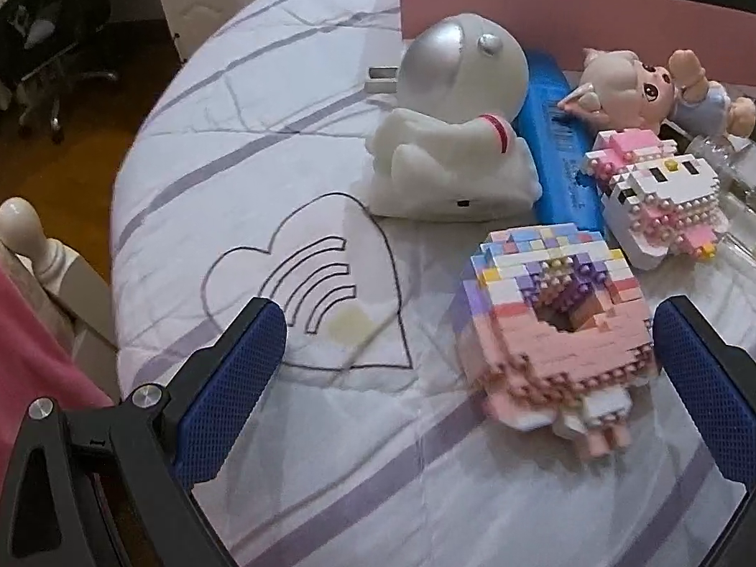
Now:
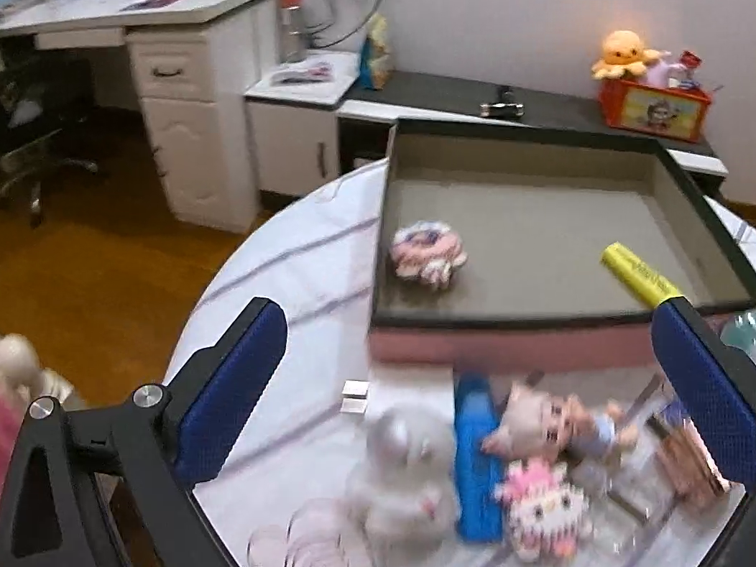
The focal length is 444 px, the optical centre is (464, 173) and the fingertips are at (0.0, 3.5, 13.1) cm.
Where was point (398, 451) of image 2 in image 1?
[444, 61]
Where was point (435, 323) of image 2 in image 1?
out of view
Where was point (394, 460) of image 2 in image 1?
[437, 75]
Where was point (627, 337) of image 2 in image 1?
[710, 22]
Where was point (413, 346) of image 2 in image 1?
[459, 3]
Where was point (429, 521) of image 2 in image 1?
[496, 154]
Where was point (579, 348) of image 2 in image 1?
[661, 21]
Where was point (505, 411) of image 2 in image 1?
[584, 70]
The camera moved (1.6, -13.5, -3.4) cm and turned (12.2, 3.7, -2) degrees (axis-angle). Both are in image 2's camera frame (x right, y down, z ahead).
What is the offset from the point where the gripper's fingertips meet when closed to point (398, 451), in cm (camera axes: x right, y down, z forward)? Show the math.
In image 1: (444, 61)
Lens distortion: too large to triangulate
Depth: about 16.9 cm
Right of the camera: about -2.9 cm
Down from the camera: about 12.5 cm
Offset = (right, down, depth) - fingertips = (-2.9, 12.5, 16.9) - (0.0, 3.5, 13.1) = (-2.9, 9.0, 3.8) cm
Is that point where the fingertips would close? no
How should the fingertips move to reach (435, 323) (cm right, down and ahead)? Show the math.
In image 1: out of view, so can't triangulate
Depth: about 23.2 cm
Right of the camera: about -1.6 cm
Down from the camera: about 8.2 cm
Offset = (right, down, depth) - fingertips = (-1.6, 8.2, 23.2) - (0.0, 3.5, 13.1) = (-1.6, 4.7, 10.1) cm
Is that point where the fingertips would close? no
